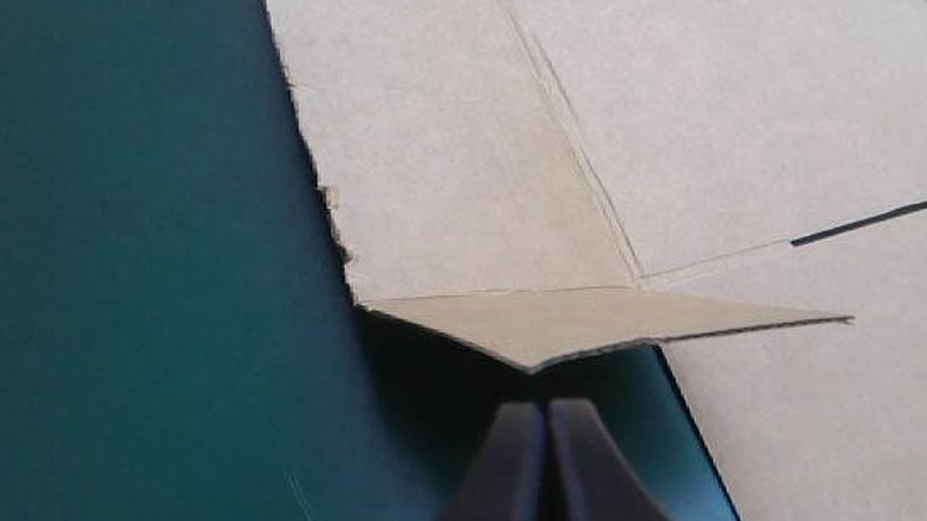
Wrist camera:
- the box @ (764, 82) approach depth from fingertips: 0.237 metres.
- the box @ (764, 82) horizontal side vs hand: Right.
